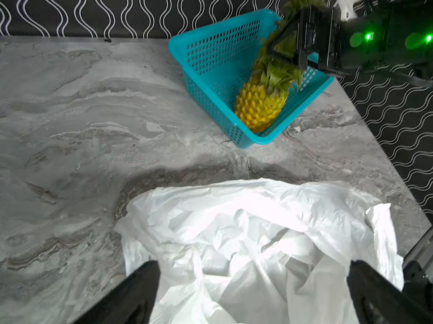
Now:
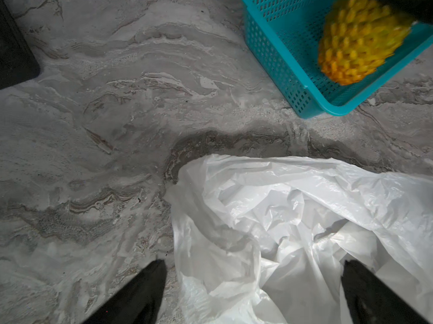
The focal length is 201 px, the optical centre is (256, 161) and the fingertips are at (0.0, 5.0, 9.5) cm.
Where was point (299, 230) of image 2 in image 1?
[247, 244]
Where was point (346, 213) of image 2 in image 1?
[281, 222]
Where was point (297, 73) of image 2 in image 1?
[227, 114]
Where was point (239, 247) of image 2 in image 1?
[180, 255]
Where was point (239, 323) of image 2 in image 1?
out of view
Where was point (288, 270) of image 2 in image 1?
[241, 283]
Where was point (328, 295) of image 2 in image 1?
[278, 297]
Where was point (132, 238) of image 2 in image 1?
[82, 284]
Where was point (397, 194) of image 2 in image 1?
[315, 199]
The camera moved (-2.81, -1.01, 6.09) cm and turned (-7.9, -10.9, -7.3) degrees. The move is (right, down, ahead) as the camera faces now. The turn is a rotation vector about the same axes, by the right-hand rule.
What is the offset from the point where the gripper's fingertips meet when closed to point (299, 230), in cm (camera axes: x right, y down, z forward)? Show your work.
Match in image 1: (247, 244)
Lens distortion: small
Without the rotation = (247, 244) rotated by (7.9, 10.9, 7.3) degrees = (277, 214)
Shift in x = 277 - 299 = -22 px
Pixels from centre = 277 - 256 = 21 px
Depth = (focal length · move right - pixels from centre · move ahead) / shift = (201 · (-2.81) - 21 · 6.09) / (-22) = (-564.81 - 127.89) / (-22) = -692.7 / (-22) = 31.5 cm
Right of the camera ≈ 6.8 cm
Down from the camera ≈ 10.1 cm
From the fingertips = (right, down, depth) - fingertips = (6.8, 10.1, 31.5) - (0.0, 5.0, 9.5) = (6.8, 5.1, 22.0) cm
Between the fingers? no
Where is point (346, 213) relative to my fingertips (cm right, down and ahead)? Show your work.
Match in image 1: (281, 222)
Lens distortion: small
Without the rotation = (281, 222) rotated by (7.9, 10.9, 7.3) degrees = (313, 200)
Shift in x = 313 - 346 = -33 px
Pixels from centre = 313 - 256 = 57 px
Depth = (focal length · move right - pixels from centre · move ahead) / shift = (201 · (-2.81) - 57 · 6.09) / (-33) = (-564.81 - 347.13) / (-33) = -911.94 / (-33) = 27.6 cm
Right of the camera ≈ 12.3 cm
Down from the camera ≈ 6.8 cm
From the fingertips = (right, down, depth) - fingertips = (12.3, 6.8, 27.6) - (0.0, 5.0, 9.5) = (12.3, 1.8, 18.1) cm
Between the fingers? no
